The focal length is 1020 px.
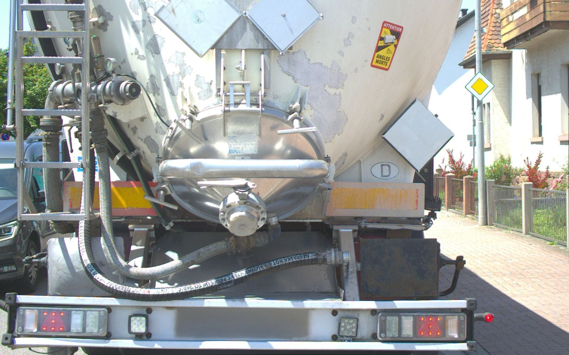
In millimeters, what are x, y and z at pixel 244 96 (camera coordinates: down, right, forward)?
(-382, -191, 5049)

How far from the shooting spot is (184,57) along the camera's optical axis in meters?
5.09

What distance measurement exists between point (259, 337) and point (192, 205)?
2.72 feet

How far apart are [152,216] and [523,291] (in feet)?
20.6

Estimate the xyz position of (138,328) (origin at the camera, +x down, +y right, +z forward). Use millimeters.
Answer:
(750, -702, 4958)

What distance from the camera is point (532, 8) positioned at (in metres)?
25.3

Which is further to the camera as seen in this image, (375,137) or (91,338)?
(375,137)

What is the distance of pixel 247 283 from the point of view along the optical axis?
5711mm

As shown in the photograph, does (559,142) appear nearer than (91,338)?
No

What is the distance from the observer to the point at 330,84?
5.12 meters

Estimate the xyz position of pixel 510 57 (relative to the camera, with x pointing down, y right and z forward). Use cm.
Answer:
(-339, 665, 2966)

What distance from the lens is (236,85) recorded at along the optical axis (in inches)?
200

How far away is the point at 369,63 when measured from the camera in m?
5.26

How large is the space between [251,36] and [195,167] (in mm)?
750

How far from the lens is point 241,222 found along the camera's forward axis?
4.97 m

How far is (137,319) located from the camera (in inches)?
199

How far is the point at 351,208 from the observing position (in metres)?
5.68

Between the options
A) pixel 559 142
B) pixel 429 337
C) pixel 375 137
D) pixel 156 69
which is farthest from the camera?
pixel 559 142

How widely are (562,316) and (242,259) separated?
4929 millimetres

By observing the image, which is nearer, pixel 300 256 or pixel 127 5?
pixel 127 5

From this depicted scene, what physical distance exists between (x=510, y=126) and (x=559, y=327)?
21.7 meters

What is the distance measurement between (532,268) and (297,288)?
24.9 feet

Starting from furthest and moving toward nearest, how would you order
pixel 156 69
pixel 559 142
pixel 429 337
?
pixel 559 142 > pixel 156 69 > pixel 429 337
